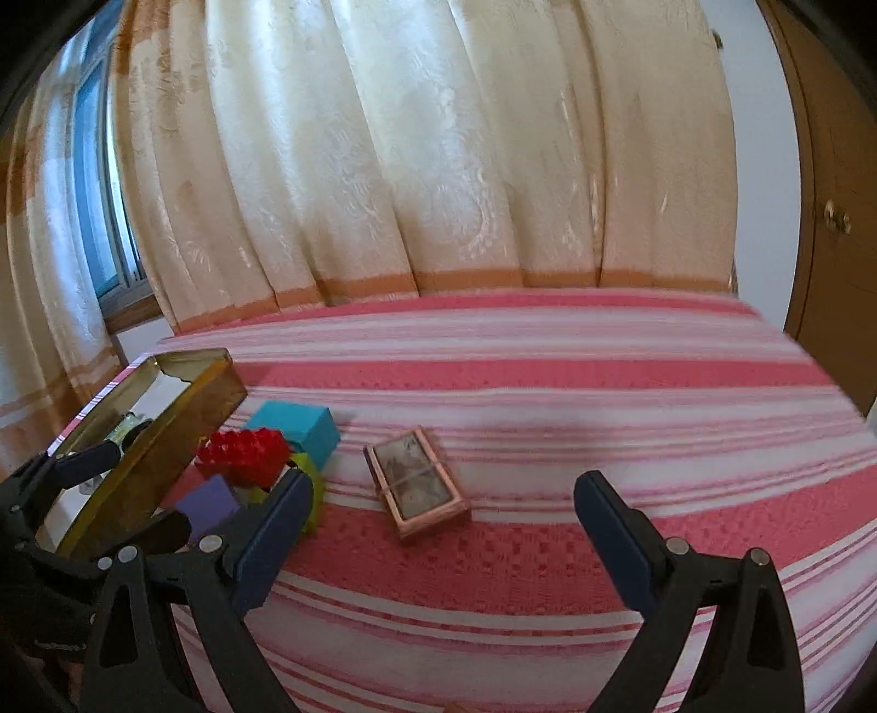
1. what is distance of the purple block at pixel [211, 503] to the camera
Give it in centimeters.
13.6 cm
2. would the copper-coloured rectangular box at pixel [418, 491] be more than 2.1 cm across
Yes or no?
yes
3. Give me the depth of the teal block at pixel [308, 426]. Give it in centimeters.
20.8 cm
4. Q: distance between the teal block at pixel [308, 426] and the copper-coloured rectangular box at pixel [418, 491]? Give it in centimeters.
8.8 cm
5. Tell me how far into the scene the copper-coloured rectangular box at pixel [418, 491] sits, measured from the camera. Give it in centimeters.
17.1 cm
